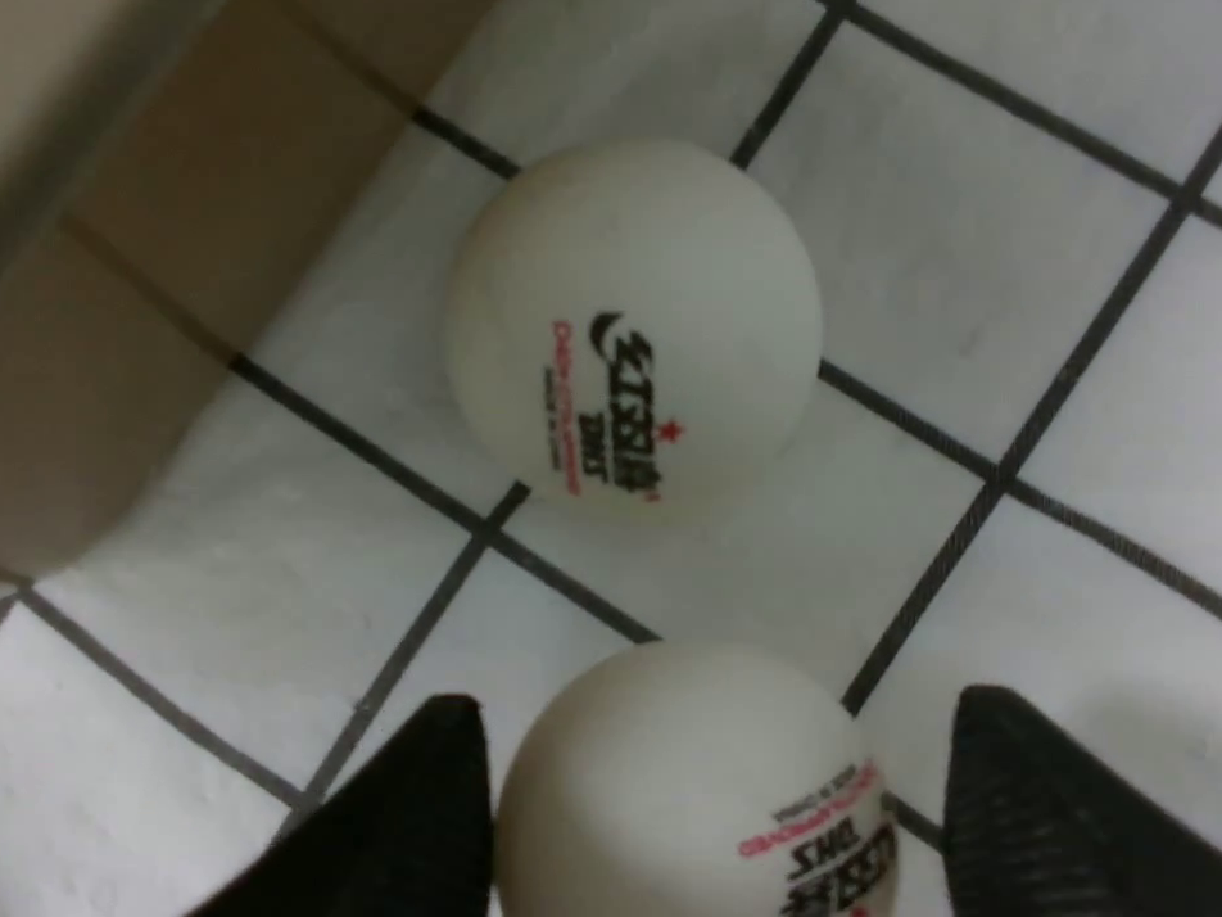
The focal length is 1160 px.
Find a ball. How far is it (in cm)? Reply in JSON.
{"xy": [693, 809], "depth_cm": 9.6}
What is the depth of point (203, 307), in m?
0.117
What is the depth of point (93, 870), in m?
0.140
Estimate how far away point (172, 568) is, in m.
0.144
